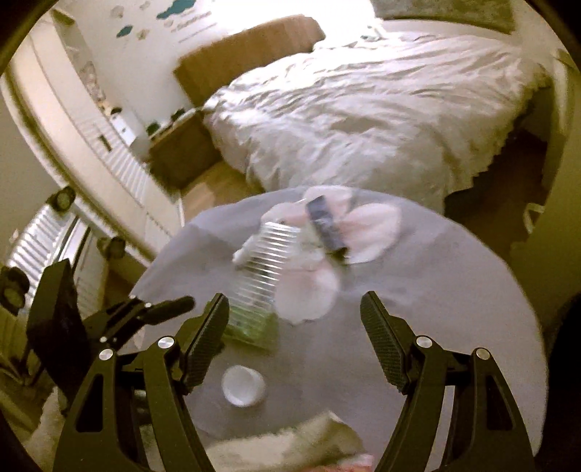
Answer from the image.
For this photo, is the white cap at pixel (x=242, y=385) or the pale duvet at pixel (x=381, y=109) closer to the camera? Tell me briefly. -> The white cap sits closer.
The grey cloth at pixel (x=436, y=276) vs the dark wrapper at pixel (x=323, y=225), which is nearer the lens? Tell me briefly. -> The grey cloth is nearer the lens.
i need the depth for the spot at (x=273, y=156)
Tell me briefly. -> Depth: 52.6 cm.
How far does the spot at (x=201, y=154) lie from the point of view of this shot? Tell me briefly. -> Its depth is about 172.2 cm.
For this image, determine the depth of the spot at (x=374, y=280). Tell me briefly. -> I'd say 18.1 cm.
